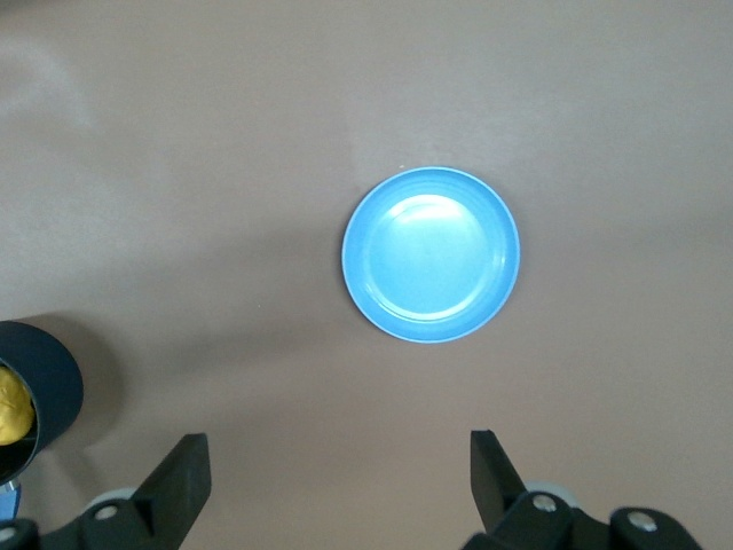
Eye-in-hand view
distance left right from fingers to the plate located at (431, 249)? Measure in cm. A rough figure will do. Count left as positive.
-9
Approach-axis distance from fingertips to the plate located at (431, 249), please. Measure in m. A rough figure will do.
0.35
